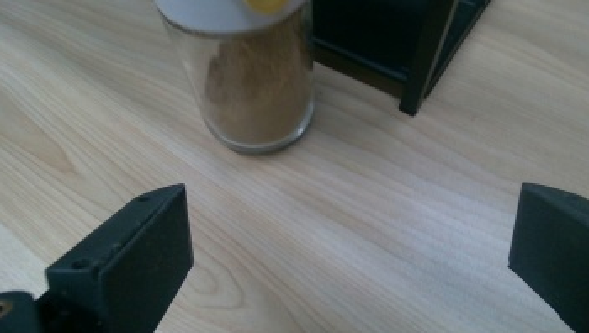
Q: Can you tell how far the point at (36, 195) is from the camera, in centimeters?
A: 19.3
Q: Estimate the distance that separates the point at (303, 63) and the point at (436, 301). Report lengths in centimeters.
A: 11.7
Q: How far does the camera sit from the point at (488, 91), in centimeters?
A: 21.1
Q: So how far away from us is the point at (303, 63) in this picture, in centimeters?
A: 15.5
